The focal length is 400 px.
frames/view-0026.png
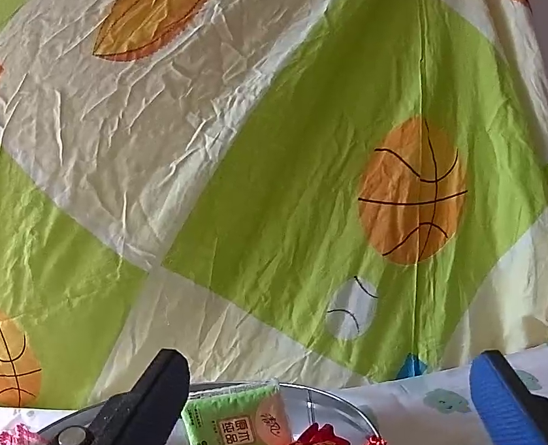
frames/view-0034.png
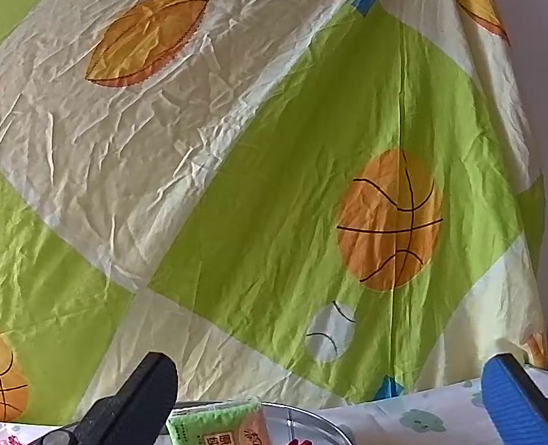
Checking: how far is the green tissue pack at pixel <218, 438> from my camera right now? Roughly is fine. ~24 centimeters
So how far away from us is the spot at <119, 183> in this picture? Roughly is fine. ~42 centimeters
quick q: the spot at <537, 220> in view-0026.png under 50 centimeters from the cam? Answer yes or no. yes
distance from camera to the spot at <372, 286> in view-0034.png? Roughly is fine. ~45 centimeters
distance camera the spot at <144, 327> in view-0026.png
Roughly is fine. ~43 centimeters
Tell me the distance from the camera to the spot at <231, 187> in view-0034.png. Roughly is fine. ~44 centimeters
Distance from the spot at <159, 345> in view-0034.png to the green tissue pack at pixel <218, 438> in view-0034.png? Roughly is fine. ~22 centimeters
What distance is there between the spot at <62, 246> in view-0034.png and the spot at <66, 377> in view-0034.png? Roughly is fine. ~16 centimeters
